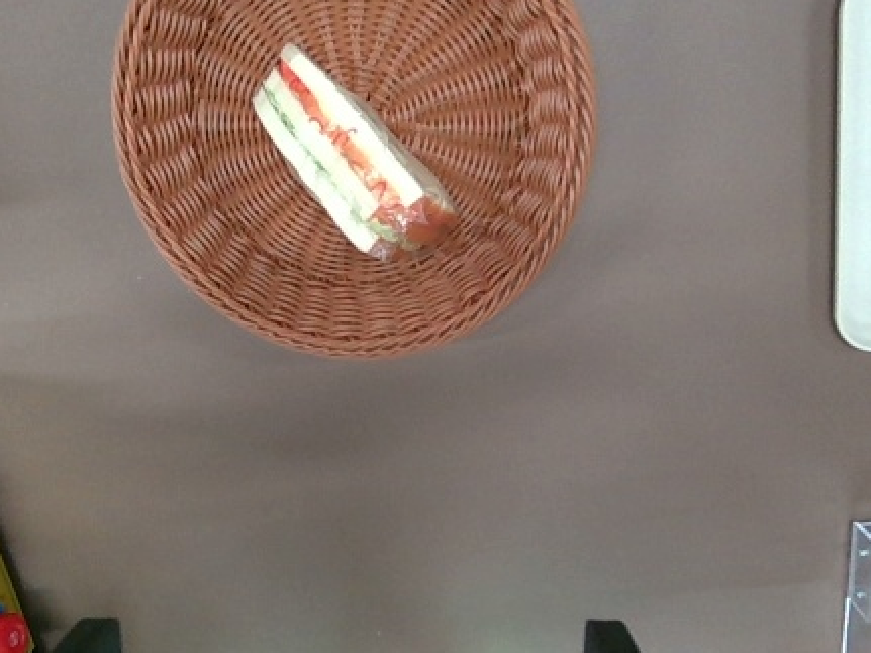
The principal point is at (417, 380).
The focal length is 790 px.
Q1. Tell me the x, y and z of the sandwich as seen from the camera, in inches, with x right, y down, z forward.
A1. (-1.6, -5.0, 17.3)

